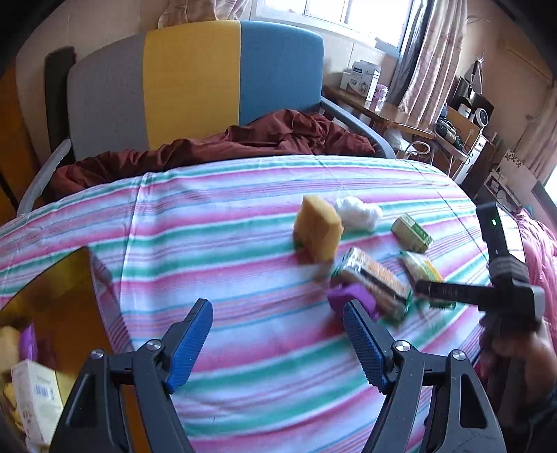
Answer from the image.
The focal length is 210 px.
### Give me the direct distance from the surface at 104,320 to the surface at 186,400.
Roughly 0.10 m

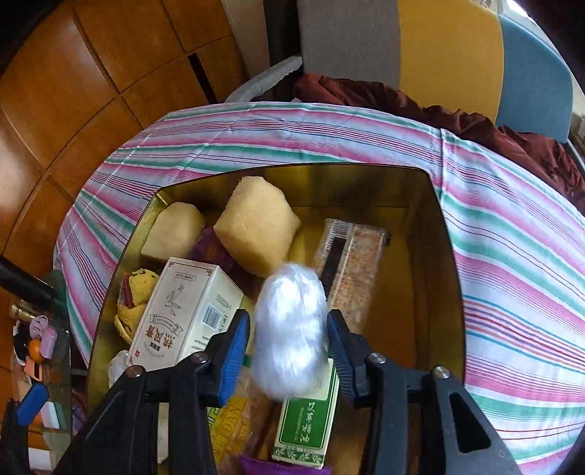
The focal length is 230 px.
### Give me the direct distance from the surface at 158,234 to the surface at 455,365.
Roughly 0.27 m

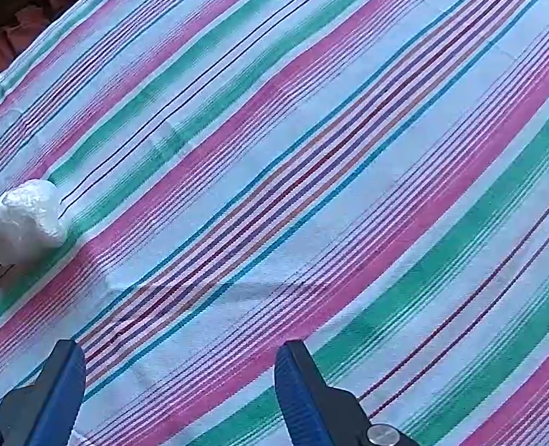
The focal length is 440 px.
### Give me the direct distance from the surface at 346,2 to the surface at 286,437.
Roughly 0.22 m

